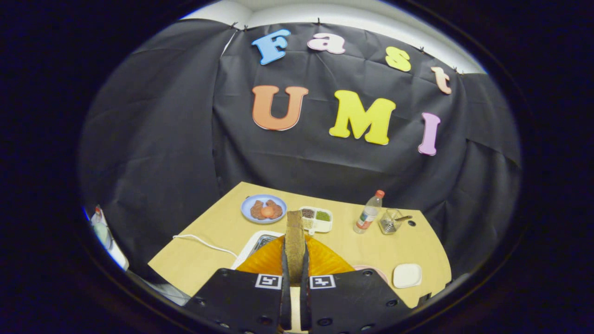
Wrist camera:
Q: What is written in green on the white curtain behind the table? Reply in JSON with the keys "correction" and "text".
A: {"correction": "The curtain is black, and its letters are in several colours.", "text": "Fast UMI"}
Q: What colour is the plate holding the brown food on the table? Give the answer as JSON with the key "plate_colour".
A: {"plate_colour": "blue"}
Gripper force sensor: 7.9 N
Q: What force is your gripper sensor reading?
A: My gripper force sensor reads 7.9 N.
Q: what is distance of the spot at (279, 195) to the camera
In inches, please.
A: 30.1 inches
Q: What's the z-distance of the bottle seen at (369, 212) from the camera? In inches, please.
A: 19.9 inches
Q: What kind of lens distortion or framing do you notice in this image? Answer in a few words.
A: Circular fisheye view with dark edges
